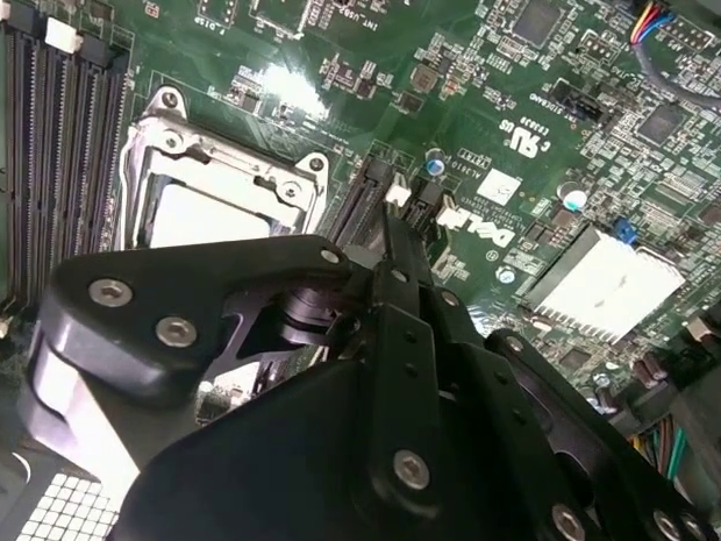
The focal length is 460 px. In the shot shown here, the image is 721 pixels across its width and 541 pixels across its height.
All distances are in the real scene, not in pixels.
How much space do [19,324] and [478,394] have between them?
22.4cm

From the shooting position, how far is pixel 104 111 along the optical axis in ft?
0.534

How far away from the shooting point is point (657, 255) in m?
0.183

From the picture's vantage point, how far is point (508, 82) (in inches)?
6.02

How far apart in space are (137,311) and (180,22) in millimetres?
115

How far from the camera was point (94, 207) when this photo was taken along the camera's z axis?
18.9 cm

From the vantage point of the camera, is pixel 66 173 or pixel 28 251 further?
pixel 28 251

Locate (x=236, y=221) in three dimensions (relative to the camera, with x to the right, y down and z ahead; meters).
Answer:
(-0.049, -0.019, 0.183)

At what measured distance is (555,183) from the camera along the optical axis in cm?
17.4

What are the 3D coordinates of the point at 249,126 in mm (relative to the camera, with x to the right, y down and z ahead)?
(-40, -52, 166)

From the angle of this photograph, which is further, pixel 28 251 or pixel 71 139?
pixel 28 251

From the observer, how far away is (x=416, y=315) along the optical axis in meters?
0.116

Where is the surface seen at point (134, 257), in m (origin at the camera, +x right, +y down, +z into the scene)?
(-0.042, -0.002, 0.084)

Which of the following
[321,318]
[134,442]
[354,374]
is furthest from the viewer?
[321,318]

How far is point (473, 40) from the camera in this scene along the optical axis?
14.6 centimetres

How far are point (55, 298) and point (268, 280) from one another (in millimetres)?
41

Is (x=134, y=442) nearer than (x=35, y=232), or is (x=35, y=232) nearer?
(x=134, y=442)

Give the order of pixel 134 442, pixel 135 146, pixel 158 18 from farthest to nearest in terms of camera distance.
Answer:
pixel 135 146 → pixel 158 18 → pixel 134 442

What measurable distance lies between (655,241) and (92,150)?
22.5 centimetres

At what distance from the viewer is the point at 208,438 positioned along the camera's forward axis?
6.4cm

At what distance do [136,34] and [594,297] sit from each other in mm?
198

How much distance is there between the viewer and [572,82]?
0.499 feet

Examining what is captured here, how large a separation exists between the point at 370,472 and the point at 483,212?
13.9cm
